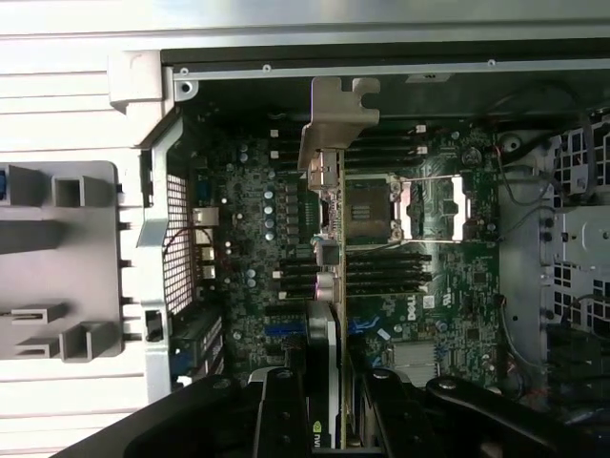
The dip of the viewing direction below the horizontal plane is 88 deg.
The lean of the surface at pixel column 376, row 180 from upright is 87 deg.
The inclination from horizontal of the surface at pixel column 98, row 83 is 0 deg.
